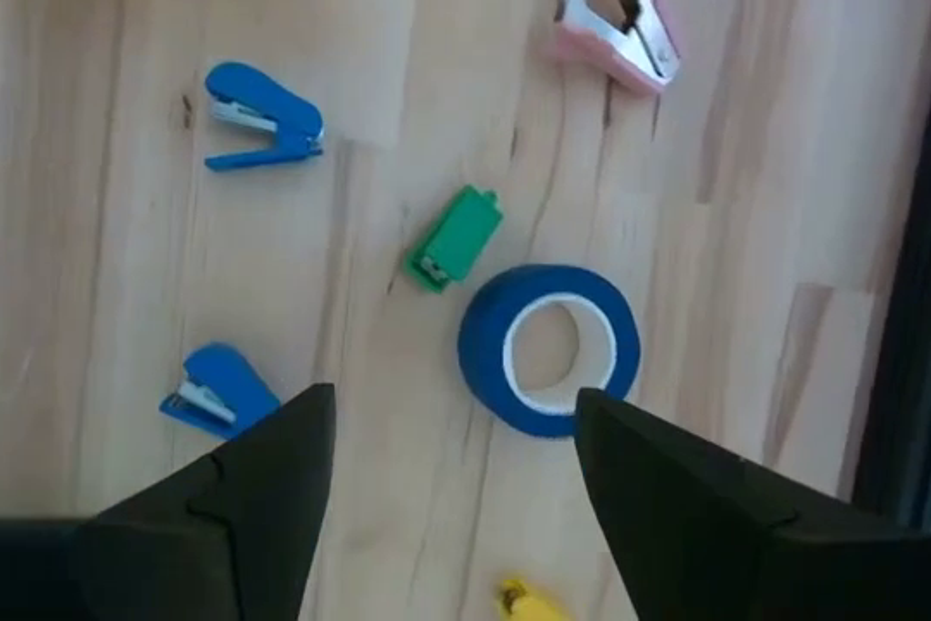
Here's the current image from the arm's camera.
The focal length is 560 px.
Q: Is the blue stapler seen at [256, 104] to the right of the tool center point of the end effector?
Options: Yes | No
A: No
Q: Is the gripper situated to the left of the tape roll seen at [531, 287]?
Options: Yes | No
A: Yes
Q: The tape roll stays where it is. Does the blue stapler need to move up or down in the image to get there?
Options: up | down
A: down
